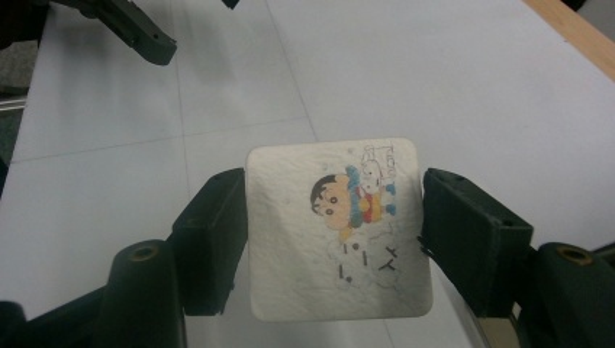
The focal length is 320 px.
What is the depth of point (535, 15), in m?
0.348
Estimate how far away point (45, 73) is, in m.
0.242
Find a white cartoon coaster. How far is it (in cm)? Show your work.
Position in the image: (340, 264)
Edge pixels: (333, 143), (342, 318)
Size in the image = sqrt((342 - 333)^2 + (318 - 143)^2) = 175 px
True size: about 4.8 cm
Depth = focal length * true size / size in the image = 320 * 4.8 / 175 = 8.8 cm
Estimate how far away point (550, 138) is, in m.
0.249
